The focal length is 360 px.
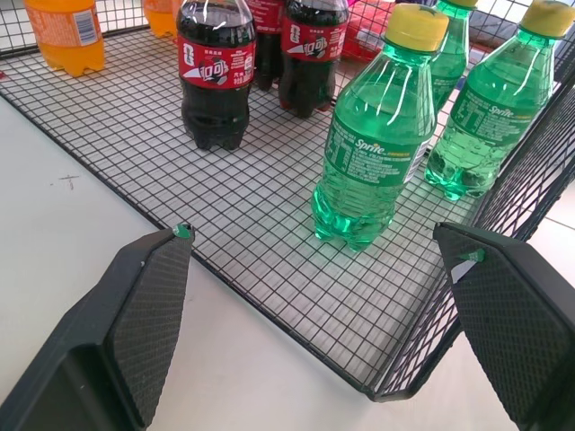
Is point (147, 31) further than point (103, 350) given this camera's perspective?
Yes

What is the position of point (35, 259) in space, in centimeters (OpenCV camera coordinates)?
(-16.3, 3.0, 23.1)

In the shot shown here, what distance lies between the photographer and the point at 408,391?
144mm

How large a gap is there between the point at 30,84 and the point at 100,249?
0.236m

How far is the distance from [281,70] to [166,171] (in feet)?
0.597

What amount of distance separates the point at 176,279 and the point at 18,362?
166mm

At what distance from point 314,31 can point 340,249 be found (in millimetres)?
198

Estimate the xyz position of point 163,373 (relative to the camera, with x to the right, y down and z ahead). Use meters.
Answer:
(-0.026, 0.035, 0.078)

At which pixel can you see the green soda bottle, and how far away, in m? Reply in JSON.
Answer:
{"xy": [382, 126], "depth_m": 0.201}

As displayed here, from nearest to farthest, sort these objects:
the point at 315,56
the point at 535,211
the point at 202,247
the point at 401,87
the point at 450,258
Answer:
the point at 450,258, the point at 535,211, the point at 401,87, the point at 202,247, the point at 315,56

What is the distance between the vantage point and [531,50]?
0.255 meters

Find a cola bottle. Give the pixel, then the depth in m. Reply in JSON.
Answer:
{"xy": [214, 67], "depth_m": 0.273}

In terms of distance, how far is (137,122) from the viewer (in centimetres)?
34.7

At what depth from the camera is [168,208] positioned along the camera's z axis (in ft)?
0.920

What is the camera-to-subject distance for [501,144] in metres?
0.291

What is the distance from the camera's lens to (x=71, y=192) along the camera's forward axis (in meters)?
0.274

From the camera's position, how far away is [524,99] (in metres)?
0.263

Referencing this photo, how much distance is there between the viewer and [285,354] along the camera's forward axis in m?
0.218

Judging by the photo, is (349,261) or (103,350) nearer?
(103,350)
